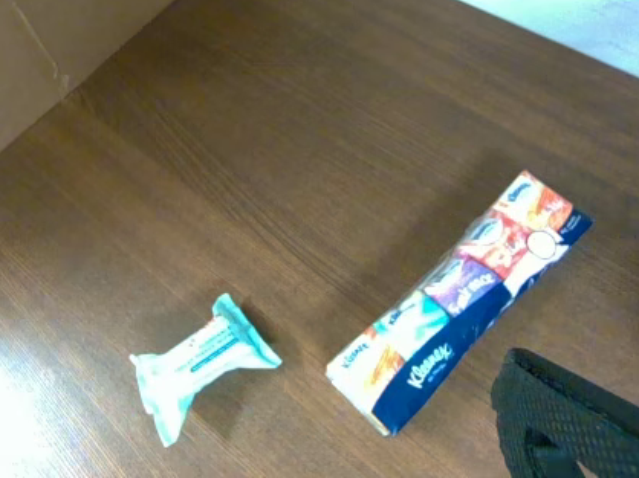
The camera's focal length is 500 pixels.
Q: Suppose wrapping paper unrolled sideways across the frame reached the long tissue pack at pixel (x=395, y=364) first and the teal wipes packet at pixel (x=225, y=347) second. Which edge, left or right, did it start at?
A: right
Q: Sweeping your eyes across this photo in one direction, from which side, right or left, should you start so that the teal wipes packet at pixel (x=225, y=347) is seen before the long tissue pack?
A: left
